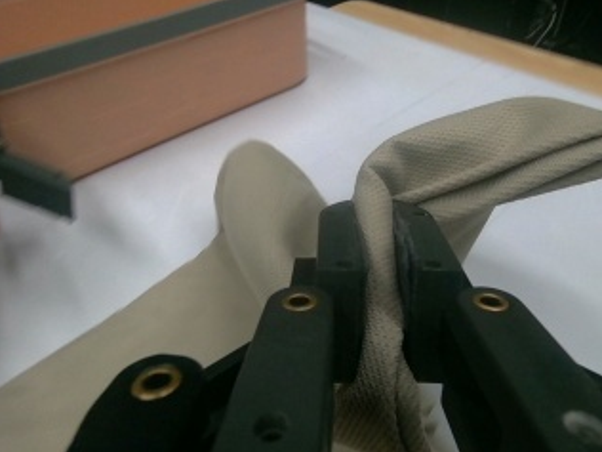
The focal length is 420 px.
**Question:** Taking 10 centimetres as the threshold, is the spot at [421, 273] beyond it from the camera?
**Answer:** No.

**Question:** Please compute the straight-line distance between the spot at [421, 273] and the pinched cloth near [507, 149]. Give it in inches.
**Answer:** About 1.9 inches, straight-line.

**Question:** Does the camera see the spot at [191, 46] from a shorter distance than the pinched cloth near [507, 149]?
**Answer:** No.

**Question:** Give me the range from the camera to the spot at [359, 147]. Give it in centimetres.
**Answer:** Close to 30.2 centimetres.

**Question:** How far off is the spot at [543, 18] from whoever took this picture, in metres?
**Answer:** Somewhere near 1.545 metres.

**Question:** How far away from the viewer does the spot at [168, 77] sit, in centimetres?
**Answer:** I'd say 30.1 centimetres.

